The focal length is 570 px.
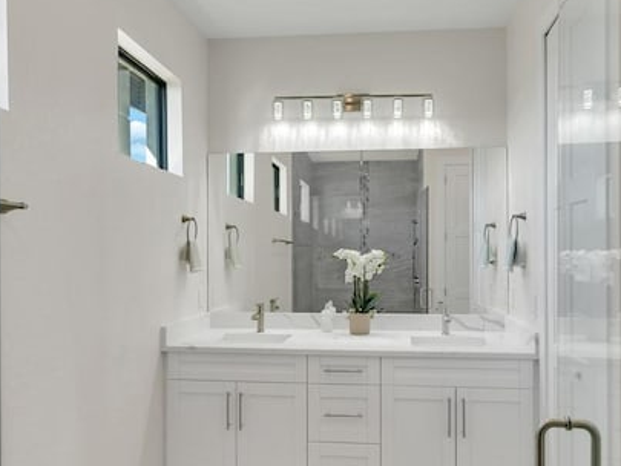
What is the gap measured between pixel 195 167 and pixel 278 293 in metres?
0.96

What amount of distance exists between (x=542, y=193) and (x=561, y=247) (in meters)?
1.61

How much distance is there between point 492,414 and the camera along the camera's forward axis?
280cm

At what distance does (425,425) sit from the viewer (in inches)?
112

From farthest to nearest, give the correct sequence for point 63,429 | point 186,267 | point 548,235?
point 186,267
point 548,235
point 63,429

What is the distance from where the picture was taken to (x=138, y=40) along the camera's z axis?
8.95ft

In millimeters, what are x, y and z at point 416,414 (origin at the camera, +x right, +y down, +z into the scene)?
(536, 920, 2846)

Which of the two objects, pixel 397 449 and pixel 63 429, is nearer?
pixel 63 429

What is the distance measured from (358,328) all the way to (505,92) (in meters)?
1.69

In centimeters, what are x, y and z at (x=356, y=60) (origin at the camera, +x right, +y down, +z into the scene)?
(29, -108, 363)

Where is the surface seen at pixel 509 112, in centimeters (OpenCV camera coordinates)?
(119, -71, 340)

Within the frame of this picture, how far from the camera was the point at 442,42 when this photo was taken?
354cm

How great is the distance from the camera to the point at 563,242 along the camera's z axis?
115cm

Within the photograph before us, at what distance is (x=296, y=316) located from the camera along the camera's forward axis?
3.69m

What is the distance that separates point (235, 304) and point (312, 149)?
112 cm

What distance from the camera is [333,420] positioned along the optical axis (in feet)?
9.52

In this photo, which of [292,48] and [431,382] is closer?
[431,382]

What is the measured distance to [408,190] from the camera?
3.63 meters

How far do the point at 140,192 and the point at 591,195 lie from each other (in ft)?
7.10

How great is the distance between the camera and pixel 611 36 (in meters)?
0.86

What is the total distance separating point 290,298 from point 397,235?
804mm

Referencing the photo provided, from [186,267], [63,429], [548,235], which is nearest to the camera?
[63,429]

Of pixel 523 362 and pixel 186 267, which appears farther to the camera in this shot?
pixel 186 267
